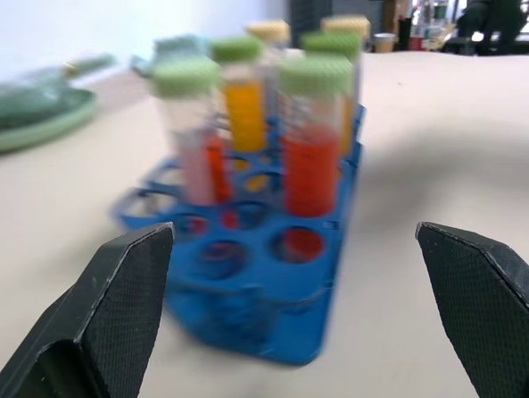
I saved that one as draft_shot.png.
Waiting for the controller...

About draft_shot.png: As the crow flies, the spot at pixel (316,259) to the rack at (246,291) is 36 mm.
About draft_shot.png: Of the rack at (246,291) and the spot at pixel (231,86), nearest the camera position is the rack at (246,291).
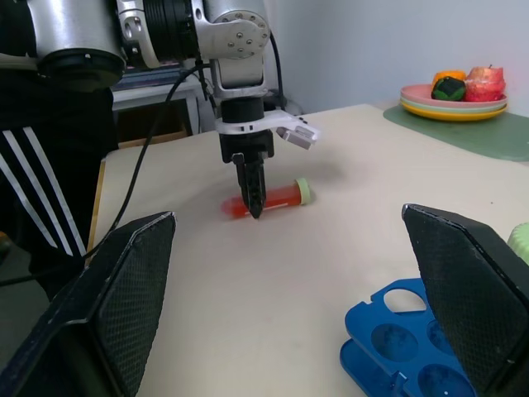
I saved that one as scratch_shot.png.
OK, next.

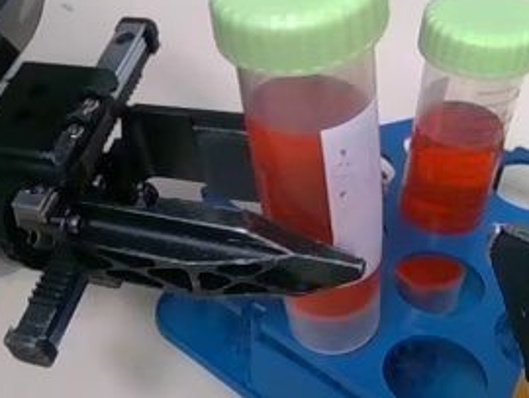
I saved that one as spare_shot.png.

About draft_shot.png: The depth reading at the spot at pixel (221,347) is 169 mm.
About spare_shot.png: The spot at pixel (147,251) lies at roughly 198 mm from the camera.
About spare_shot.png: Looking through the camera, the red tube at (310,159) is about 183 mm away.
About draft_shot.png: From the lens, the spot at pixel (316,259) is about 159 mm away.
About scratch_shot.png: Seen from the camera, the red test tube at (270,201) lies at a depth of 413 mm.
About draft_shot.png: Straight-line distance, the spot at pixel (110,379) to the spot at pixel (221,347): 114 mm.
